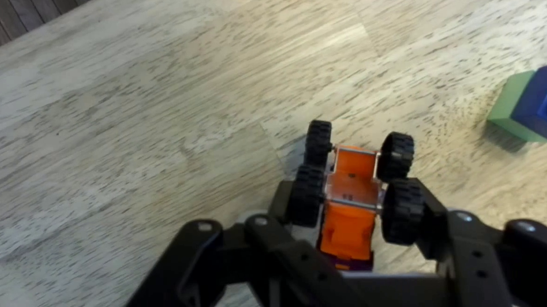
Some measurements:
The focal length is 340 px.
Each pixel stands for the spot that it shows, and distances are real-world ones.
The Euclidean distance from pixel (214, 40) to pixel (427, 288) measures 0.169 m.
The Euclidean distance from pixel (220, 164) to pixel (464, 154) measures 0.150 m.
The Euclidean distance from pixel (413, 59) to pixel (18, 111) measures 0.234 m.
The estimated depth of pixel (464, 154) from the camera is 0.207 m.
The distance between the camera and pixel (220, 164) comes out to 0.207 m.
